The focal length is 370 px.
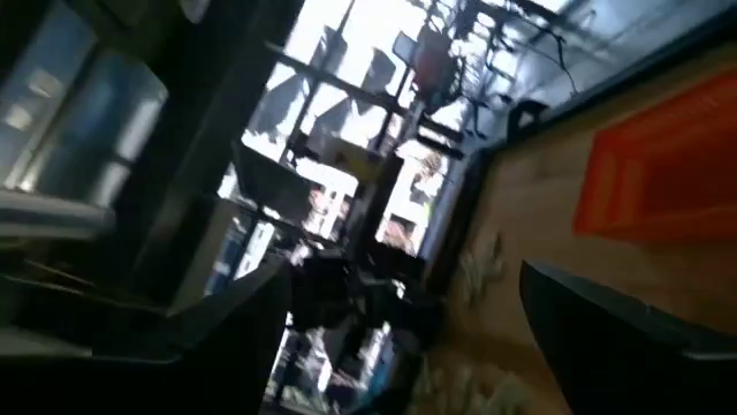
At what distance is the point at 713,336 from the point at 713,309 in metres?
0.26

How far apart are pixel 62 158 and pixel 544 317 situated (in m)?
3.08

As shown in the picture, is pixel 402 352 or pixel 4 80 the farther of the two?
pixel 4 80

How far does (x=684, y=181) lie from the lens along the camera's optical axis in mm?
305

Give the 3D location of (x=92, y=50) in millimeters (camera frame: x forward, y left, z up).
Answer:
(2363, 1789, 1016)

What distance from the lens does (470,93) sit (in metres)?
2.83

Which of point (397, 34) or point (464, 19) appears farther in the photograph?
point (397, 34)

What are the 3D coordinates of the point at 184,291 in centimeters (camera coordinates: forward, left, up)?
(295.1, 149.0, -64.7)

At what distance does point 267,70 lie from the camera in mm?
3120

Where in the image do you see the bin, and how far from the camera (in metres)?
(661, 167), 0.330 metres

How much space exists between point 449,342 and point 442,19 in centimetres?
300.3

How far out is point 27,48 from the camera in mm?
1955

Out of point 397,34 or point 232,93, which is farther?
point 397,34

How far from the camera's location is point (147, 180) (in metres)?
2.79

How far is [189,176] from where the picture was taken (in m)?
2.89

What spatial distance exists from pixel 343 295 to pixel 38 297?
3.11 m

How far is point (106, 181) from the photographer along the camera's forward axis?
2693mm

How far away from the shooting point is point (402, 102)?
297.5cm
